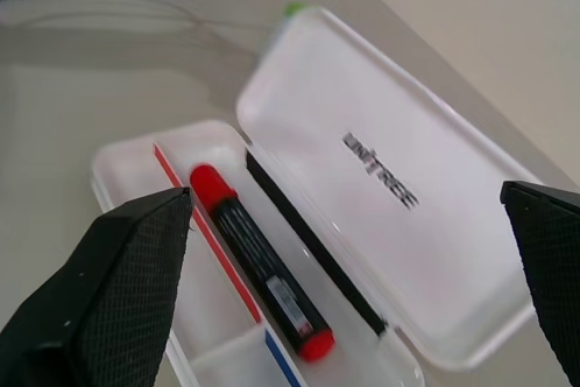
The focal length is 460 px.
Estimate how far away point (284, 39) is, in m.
0.28
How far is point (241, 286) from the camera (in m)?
0.22
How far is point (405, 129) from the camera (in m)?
0.23
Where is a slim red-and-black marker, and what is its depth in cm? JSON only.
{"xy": [308, 331], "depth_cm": 20.5}
